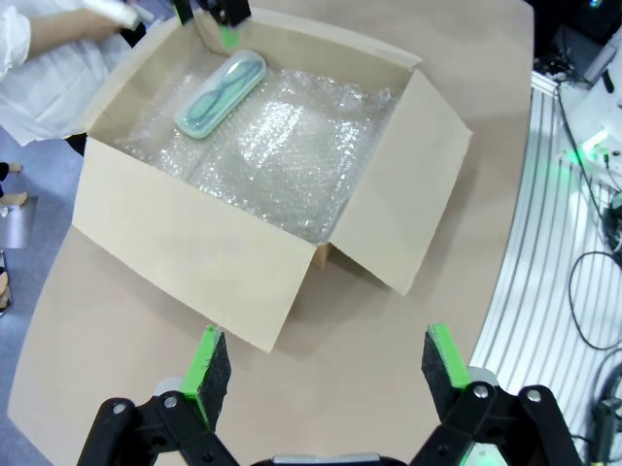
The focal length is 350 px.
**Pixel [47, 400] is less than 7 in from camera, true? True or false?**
false

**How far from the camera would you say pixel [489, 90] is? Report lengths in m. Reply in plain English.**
Seen from the camera, pixel [489, 90] lies at a depth of 0.489 m.

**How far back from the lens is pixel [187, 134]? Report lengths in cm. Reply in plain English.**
The camera is separated from pixel [187, 134] by 47.2 cm.

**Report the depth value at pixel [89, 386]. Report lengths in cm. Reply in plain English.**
In camera coordinates, pixel [89, 386] has a depth of 39.4 cm.

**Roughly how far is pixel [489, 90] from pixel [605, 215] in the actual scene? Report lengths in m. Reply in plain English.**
Straight-line distance, pixel [489, 90] to pixel [605, 215]: 0.398 m.

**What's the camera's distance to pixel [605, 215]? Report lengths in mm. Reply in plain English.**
Measured from the camera, pixel [605, 215] is 564 mm away.

